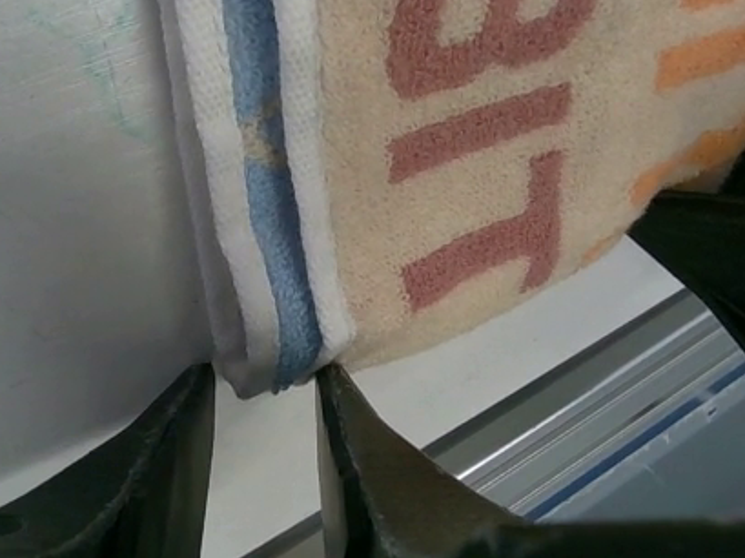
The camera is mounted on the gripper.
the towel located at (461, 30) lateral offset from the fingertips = right by 33 millimetres
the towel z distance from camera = 111 millimetres
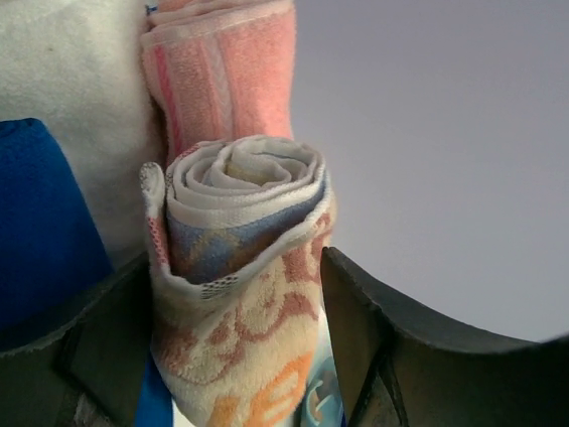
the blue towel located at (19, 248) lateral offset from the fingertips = left by 68 millimetres
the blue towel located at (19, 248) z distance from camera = 120 millimetres
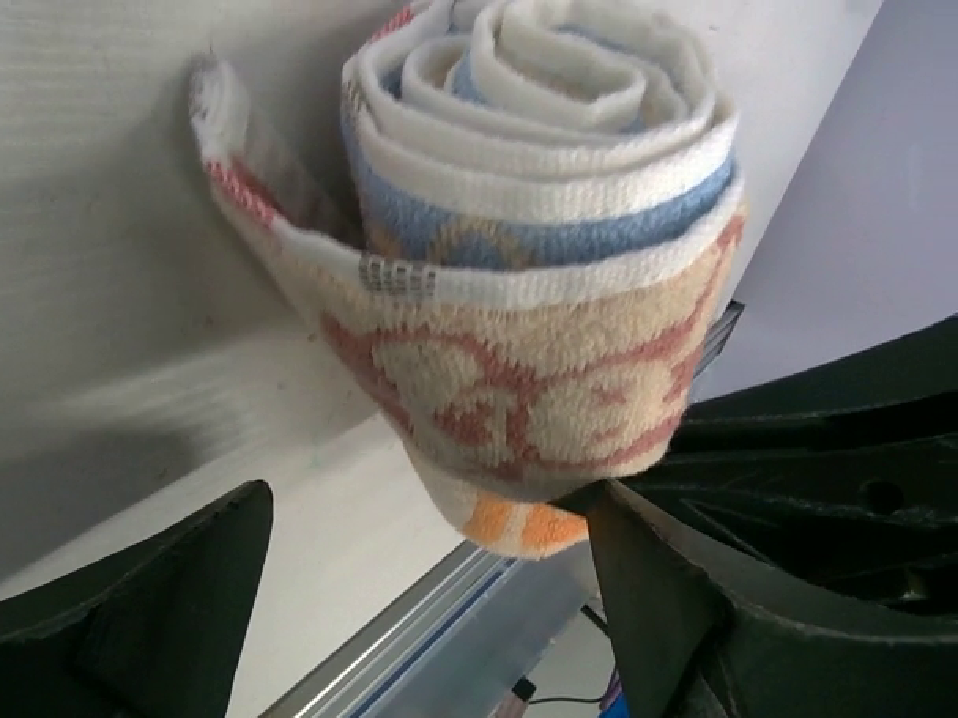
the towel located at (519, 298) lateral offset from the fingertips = right by 17 millimetres
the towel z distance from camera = 96 millimetres
